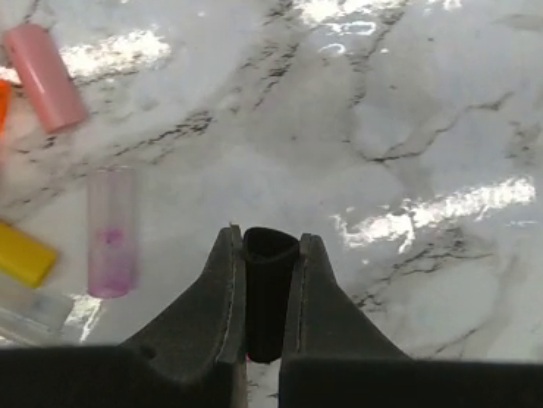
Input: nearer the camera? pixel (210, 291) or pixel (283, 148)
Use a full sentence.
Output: Weighing pixel (210, 291) against pixel (283, 148) for camera distance, the nearer is pixel (210, 291).
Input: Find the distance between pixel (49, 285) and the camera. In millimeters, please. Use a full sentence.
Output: In this image, the depth of pixel (49, 285) is roughly 183 mm.
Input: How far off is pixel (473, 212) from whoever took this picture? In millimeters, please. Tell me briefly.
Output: The depth at pixel (473, 212) is 195 mm.
